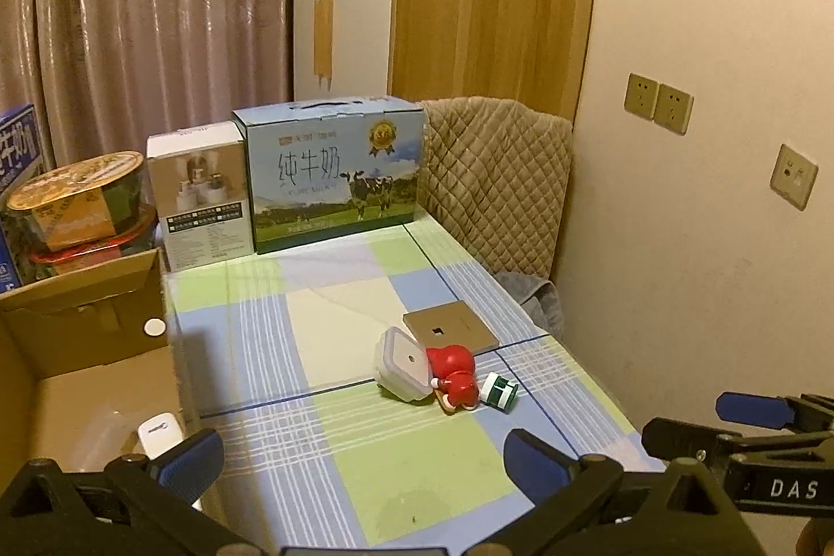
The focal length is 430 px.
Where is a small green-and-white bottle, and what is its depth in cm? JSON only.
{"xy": [501, 390], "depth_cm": 41.2}
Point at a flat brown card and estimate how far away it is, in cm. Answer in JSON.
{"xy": [451, 327], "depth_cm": 51.0}
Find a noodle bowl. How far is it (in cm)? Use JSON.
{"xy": [80, 205], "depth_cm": 43.2}
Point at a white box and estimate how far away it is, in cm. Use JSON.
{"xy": [200, 194], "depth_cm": 53.6}
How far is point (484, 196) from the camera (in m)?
0.84
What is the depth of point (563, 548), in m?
0.06
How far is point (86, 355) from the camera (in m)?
0.42
